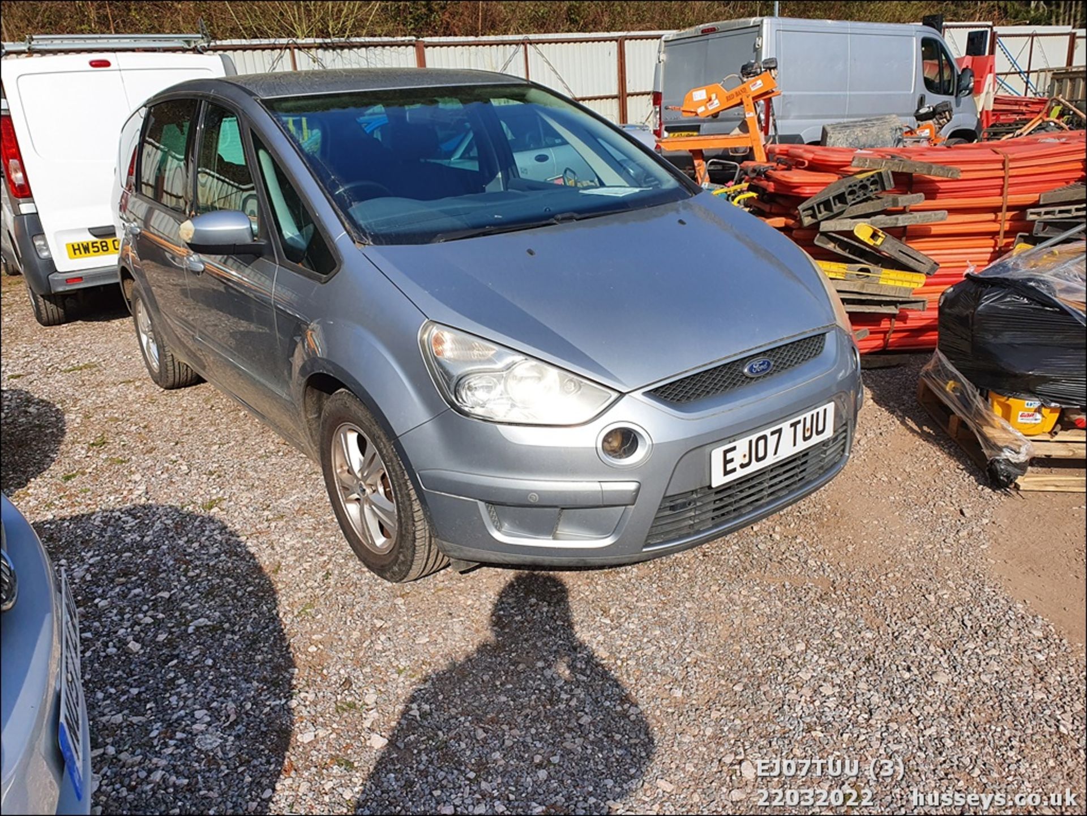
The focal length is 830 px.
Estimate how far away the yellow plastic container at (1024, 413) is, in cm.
335.7
